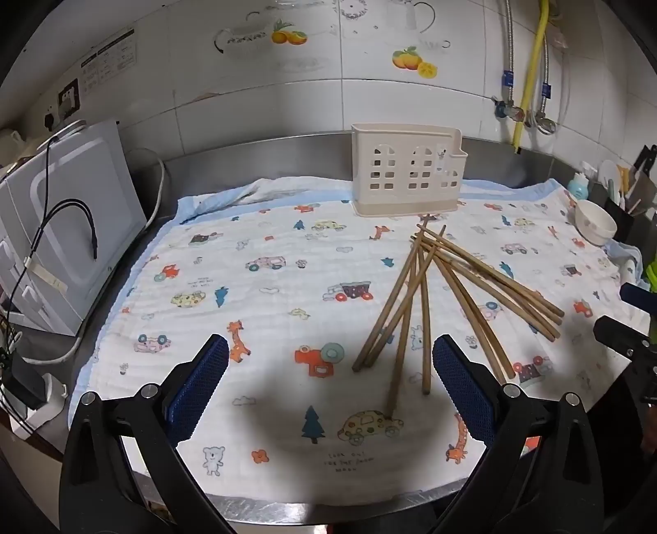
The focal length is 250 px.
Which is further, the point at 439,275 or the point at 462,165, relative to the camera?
the point at 462,165

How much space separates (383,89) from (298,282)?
401 millimetres

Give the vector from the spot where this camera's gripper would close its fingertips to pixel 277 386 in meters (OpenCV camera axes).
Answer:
(-0.045, 0.068, 0.065)

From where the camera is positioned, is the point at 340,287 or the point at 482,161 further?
the point at 482,161

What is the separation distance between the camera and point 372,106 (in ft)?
1.372

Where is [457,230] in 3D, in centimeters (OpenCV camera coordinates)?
(20.1, -5.6, 36.4)

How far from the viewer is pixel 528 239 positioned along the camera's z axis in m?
0.343

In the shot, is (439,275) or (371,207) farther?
(371,207)

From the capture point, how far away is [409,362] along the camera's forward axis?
0.208 meters

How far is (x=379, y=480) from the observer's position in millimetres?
130

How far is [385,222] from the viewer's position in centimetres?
38.5

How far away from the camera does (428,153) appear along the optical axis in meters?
0.334

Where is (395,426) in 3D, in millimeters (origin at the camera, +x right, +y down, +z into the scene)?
(50, 125, 164)

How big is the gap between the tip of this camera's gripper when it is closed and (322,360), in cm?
9.8

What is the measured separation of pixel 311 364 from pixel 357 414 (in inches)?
2.41

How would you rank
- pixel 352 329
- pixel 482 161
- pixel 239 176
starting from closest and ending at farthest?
pixel 352 329 → pixel 239 176 → pixel 482 161

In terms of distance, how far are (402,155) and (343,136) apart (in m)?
0.149

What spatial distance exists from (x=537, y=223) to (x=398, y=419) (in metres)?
0.469

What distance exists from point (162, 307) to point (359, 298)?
0.240 m

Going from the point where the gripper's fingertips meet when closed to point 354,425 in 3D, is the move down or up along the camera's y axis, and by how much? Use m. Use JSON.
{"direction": "down", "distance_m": 0.089}

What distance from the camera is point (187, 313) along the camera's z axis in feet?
0.840

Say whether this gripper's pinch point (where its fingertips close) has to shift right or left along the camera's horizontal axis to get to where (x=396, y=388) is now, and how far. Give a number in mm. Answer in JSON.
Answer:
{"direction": "right", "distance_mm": 55}

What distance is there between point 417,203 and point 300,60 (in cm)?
33.7

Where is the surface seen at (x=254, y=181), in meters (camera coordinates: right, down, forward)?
(-0.149, -0.165, 0.460)

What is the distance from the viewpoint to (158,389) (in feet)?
0.202

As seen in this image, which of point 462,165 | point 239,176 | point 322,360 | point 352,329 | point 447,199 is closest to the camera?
point 322,360

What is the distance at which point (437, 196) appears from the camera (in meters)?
0.389
